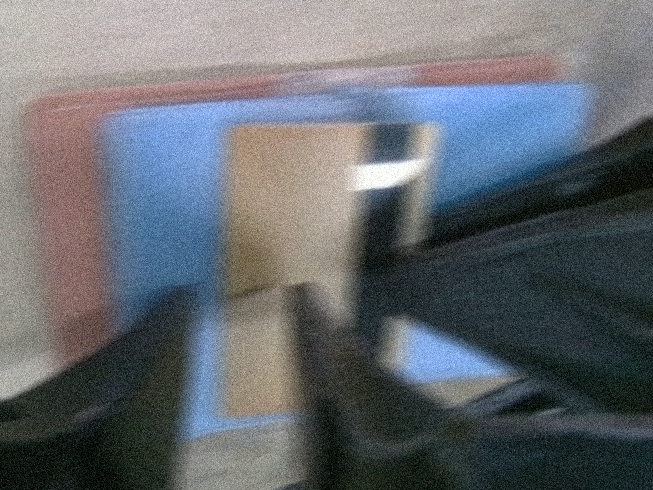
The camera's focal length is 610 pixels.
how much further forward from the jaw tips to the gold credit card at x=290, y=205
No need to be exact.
17 millimetres
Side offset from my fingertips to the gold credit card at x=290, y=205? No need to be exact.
12 millimetres right
